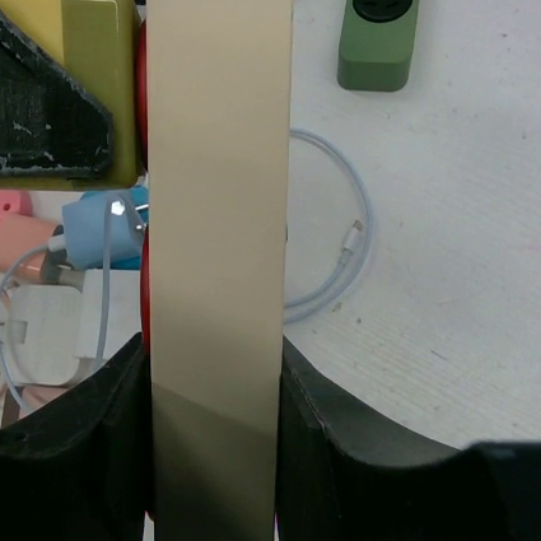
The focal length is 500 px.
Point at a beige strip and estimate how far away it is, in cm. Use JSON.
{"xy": [220, 24], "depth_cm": 9.4}
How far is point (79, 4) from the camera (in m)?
0.095
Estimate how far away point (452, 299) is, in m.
0.290
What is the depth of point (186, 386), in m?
0.109
